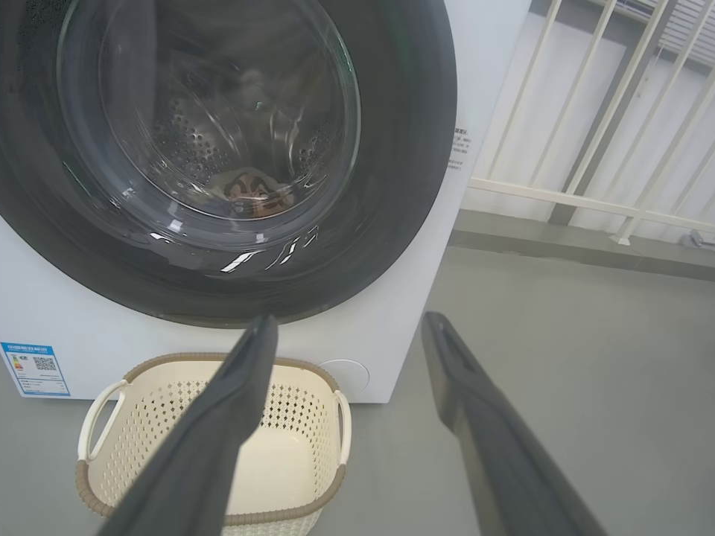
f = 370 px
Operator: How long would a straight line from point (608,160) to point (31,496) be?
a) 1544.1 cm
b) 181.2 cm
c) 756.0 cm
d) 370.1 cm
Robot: b
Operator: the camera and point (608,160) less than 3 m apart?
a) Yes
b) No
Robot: a
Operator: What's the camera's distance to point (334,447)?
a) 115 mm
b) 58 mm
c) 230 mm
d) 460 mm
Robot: d
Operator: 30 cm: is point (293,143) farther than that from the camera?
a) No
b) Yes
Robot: b
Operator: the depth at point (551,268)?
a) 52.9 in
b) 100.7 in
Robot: a
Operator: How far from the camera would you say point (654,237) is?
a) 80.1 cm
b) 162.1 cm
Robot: b
